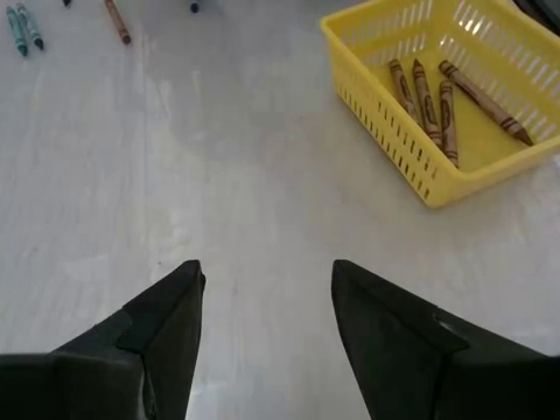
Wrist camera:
Operator: When packing items in order from the camera's right side to its left side, would the gripper be packed before the teal-blue paper-wrapped crayon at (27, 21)?
Robot: yes
Operator: After a pan to centre the teal-blue paper-wrapped crayon that goes twice as far as needed, on which side of centre does the teal-blue paper-wrapped crayon end up, left or right?
Robot: right
